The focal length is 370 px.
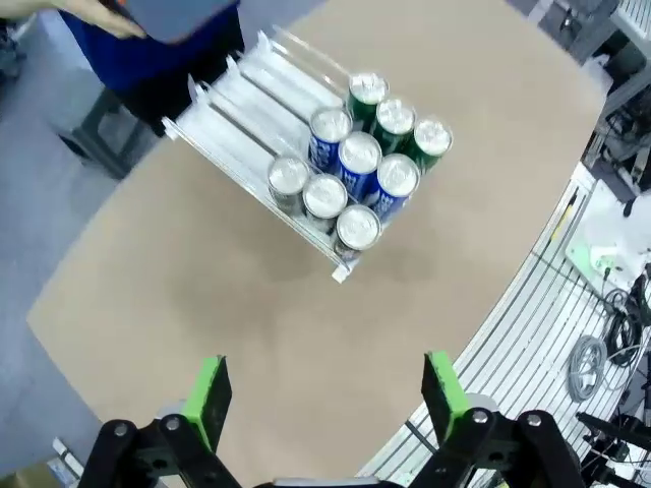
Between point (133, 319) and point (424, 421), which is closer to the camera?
point (133, 319)

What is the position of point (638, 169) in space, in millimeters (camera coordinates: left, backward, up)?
(-1784, -1516, 443)

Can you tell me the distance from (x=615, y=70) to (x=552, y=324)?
1.718m

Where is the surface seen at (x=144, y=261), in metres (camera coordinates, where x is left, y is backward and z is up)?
(0.288, -0.532, -0.024)

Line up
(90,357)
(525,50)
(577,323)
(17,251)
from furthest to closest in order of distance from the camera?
(17,251)
(577,323)
(525,50)
(90,357)

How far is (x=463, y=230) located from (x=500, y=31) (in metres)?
0.475

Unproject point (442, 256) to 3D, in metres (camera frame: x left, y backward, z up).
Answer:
(-0.183, -0.558, -0.016)

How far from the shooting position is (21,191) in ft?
4.573

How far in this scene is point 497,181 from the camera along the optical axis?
582mm

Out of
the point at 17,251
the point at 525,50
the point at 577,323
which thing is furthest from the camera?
the point at 17,251

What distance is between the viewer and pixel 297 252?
1.795 feet

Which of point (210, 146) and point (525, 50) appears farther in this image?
point (525, 50)

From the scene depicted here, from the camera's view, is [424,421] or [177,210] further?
[424,421]

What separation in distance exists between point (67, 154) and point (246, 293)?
1.559 metres

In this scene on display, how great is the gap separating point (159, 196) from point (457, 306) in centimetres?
50.8

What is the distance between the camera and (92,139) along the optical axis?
114.8 cm

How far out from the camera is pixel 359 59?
601 mm

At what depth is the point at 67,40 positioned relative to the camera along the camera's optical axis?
154.6cm

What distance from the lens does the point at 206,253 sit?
1.771ft

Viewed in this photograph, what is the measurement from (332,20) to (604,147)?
5.903 ft

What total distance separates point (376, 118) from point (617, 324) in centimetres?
75.4

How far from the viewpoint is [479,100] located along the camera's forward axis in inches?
23.75

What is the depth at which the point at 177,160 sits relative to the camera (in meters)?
0.558
